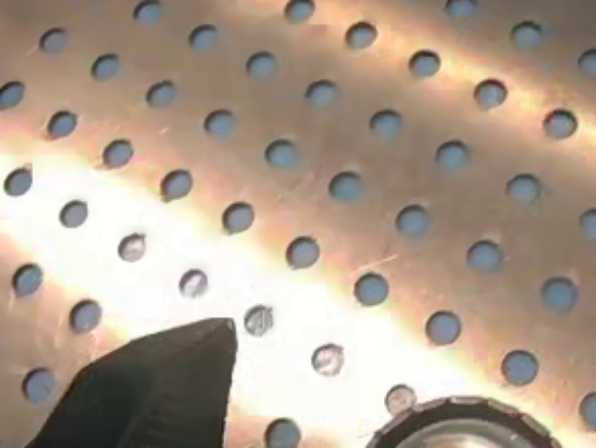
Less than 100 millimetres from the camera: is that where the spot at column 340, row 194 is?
no

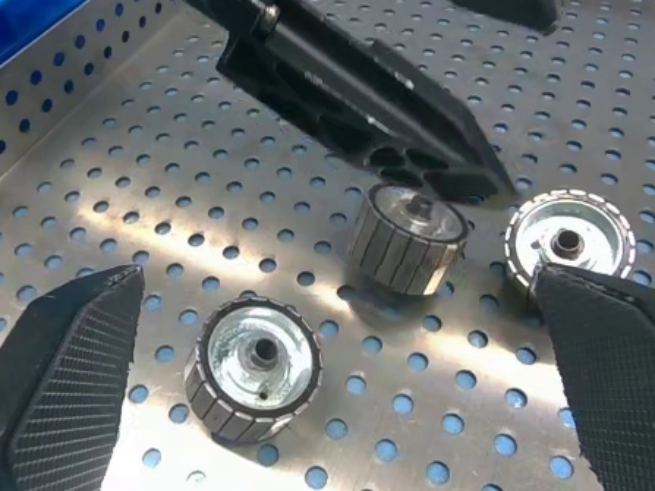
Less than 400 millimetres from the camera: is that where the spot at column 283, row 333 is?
yes

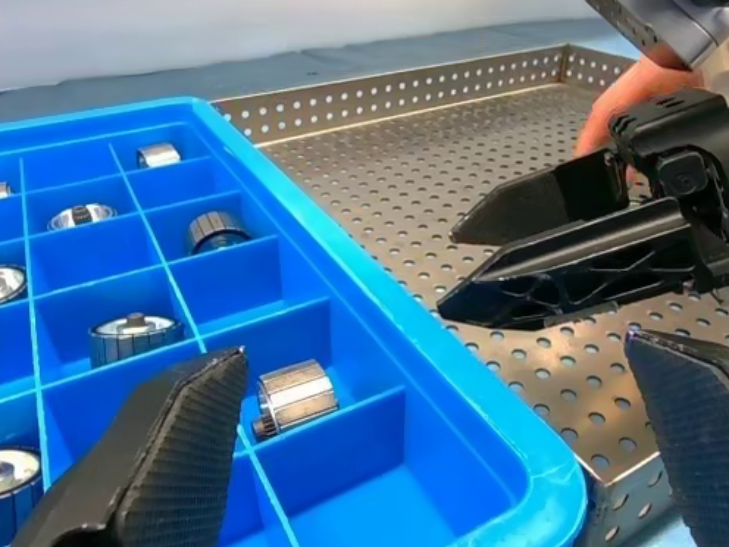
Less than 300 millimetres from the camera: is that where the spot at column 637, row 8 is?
yes

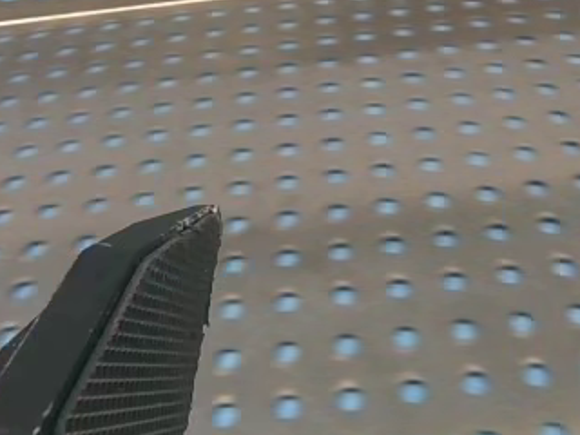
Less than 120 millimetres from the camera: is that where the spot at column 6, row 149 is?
no

